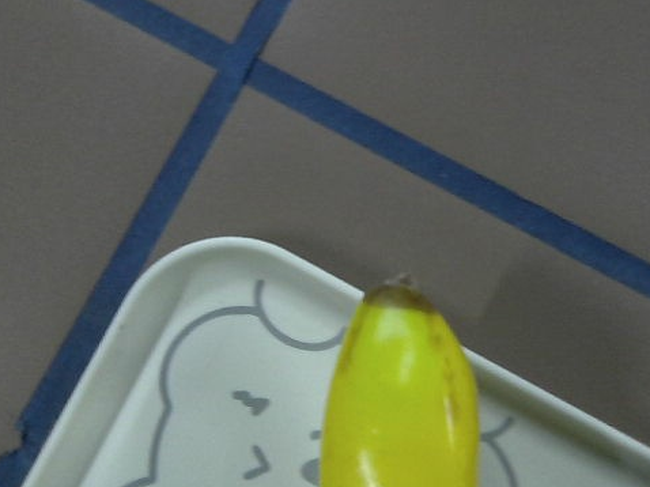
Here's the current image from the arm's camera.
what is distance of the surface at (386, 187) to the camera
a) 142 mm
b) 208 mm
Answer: b) 208 mm
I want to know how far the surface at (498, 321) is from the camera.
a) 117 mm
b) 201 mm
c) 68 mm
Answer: b) 201 mm
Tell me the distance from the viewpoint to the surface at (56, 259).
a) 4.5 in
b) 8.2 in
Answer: b) 8.2 in
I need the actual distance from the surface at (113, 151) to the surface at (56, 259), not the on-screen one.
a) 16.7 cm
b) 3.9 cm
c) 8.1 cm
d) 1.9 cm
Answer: b) 3.9 cm
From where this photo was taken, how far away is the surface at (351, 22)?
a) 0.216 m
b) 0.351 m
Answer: a) 0.216 m
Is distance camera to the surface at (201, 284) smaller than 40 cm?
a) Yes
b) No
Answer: a) Yes
